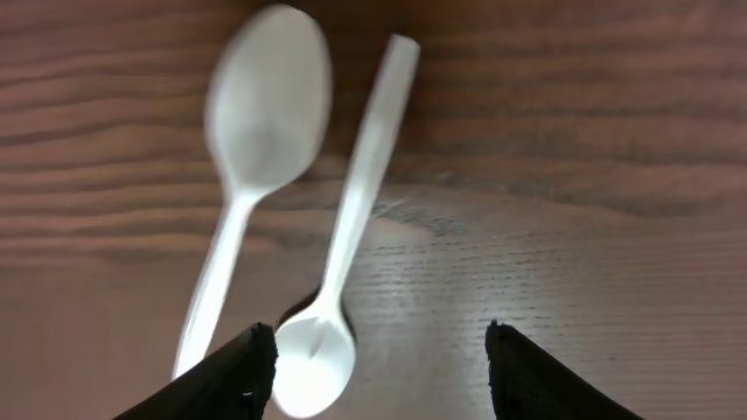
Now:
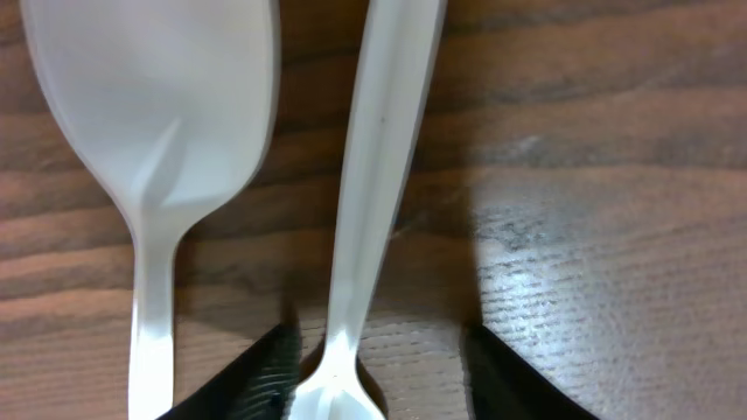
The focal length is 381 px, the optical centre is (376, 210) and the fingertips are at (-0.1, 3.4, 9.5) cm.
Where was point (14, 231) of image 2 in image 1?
[157, 192]
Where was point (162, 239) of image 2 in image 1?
[243, 203]
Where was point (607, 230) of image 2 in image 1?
[492, 230]
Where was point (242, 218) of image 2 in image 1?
[283, 200]
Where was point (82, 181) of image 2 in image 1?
[206, 167]
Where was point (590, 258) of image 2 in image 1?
[482, 246]
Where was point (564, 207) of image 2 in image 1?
[468, 213]
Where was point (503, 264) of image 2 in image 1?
[431, 244]
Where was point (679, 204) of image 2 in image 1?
[531, 219]
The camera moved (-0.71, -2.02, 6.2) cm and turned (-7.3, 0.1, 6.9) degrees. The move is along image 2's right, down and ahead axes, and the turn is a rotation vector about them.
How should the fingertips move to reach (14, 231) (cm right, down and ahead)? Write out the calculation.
Same point in image 1: (157, 192)
Lens distortion: small
Corrected for the turn = (157, 192) rotated by (7.3, -0.1, -6.9) degrees = (150, 170)
Disparity in x = 150 - 14 = 136 px
Pixels from centre = 150 - 376 = -226 px
Depth = (focal length * move right - pixels from centre * move ahead) / disparity = (381 * (-0.71) - (-226) * 6.2) / 136 = (-270.51 - (-1401.2)) / 136 = 1130.69 / 136 = 8.3 cm
Right of the camera = (x - centre x) * depth / focal length = (14 - 376) * 8.3 / 381 = -7.9 cm
Down from the camera = (y - centre y) * depth / focal length = (231 - 210) * 8.3 / 381 = 0.5 cm
Offset = (right, down, depth) - fingertips = (-7.9, 0.5, 8.3) - (-0.1, 3.4, 9.5) = (-7.8, -2.9, -1.2) cm
Between the fingers? no
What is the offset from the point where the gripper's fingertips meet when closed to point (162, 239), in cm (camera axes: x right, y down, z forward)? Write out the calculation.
Same point in image 1: (243, 203)
Lens distortion: small
Corrected for the turn = (243, 203) rotated by (7.3, -0.1, -6.9) degrees = (238, 170)
Disparity in x = 238 - 162 = 76 px
Pixels from centre = 238 - 376 = -138 px
Depth = (focal length * move right - pixels from centre * move ahead) / disparity = (381 * (-0.71) - (-138) * 6.2) / 76 = (-270.51 - (-855.6)) / 76 = 585.09 / 76 = 7.7 cm
Right of the camera = (x - centre x) * depth / focal length = (162 - 376) * 7.7 / 381 = -4.3 cm
Down from the camera = (y - centre y) * depth / focal length = (239 - 210) * 7.7 / 381 = 0.6 cm
Offset = (right, down, depth) - fingertips = (-4.3, 0.6, 7.7) - (-0.1, 3.4, 9.5) = (-4.2, -2.8, -1.8) cm
Between the fingers? no
